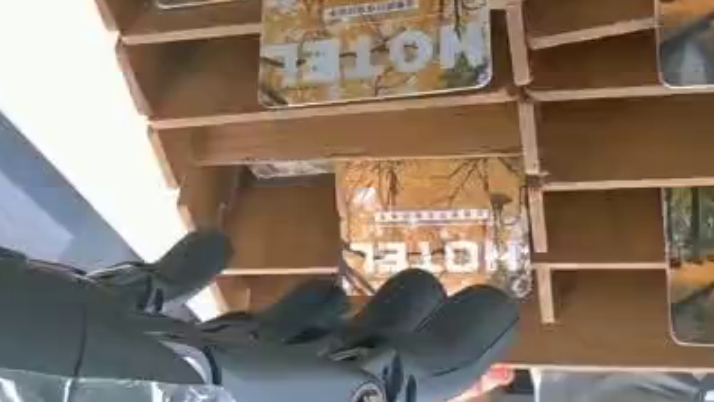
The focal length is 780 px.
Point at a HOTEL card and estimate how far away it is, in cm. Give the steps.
Pixel: (437, 224)
Edges: (342, 228), (524, 225)
Span in pixels = √((524 − 342)² + (228 − 225)²) = 182 px
Physical span ≈ 5.1 cm
Depth = focal length × physical span / span in pixels = 780 × 5.1 / 182 = 21.9 cm
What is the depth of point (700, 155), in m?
0.190
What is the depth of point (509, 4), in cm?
17.4
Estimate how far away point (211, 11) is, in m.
0.196
